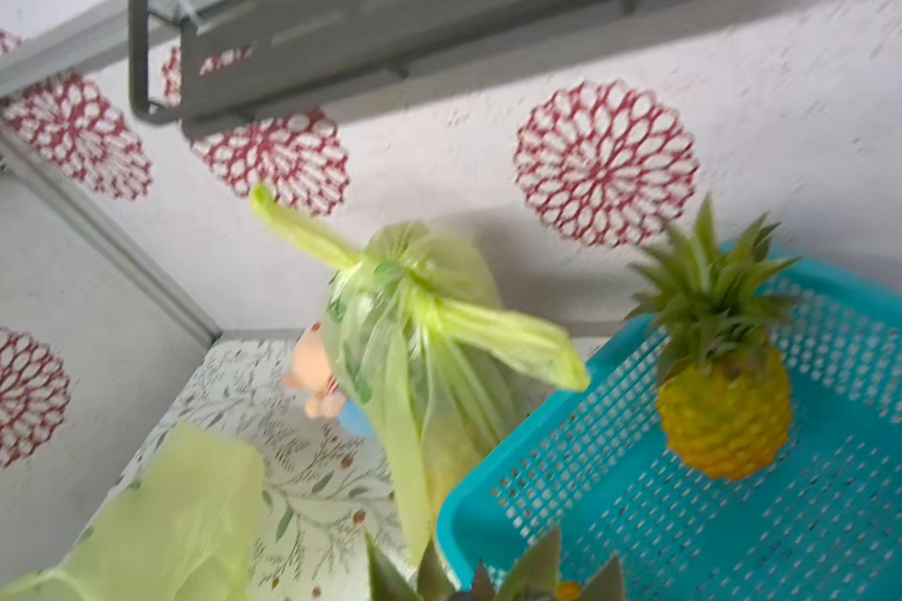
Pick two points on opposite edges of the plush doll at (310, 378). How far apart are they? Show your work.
Actual span ~ 9.6 cm
Edge pixels: (297, 342), (324, 416)
Span in the image = sqrt((324 - 297)**2 + (416 - 342)**2) = 79 px
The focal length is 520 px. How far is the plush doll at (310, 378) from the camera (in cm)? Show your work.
Depth = focal length * actual span / span in the image = 520 * 9.6 / 79 = 63.2 cm
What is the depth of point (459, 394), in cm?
40.7
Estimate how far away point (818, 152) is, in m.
0.42
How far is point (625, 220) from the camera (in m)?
0.53
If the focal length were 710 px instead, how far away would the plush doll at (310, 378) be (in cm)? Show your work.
Depth = focal length * actual span / span in the image = 710 * 9.6 / 79 = 86.3 cm
